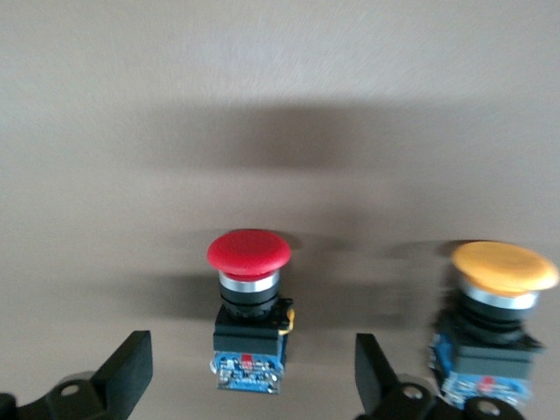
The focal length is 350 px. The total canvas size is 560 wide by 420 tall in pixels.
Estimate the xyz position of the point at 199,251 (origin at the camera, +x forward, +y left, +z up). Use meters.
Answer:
(0.192, 0.044, -0.023)

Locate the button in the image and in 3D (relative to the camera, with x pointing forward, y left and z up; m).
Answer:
(249,304), at (0.165, 0.015, -0.045)

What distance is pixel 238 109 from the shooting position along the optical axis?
168 mm

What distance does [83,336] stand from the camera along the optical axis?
0.215 metres

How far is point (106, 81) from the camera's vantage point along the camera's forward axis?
0.559 feet

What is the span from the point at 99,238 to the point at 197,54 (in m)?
0.112

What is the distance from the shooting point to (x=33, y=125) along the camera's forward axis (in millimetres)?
180

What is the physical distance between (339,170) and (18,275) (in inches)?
7.74

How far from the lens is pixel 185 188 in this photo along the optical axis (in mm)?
182

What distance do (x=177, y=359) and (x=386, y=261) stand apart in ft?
0.453

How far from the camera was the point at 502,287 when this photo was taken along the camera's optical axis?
0.149 meters

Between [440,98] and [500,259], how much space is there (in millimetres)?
77

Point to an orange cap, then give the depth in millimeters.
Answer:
(503, 268), 152 millimeters

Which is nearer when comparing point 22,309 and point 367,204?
point 367,204

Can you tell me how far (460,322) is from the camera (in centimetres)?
16.8

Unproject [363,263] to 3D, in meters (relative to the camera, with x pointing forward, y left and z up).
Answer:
(0.184, -0.044, -0.028)

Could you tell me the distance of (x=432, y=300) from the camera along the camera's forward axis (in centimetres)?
18.6

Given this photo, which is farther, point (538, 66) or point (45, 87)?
point (45, 87)
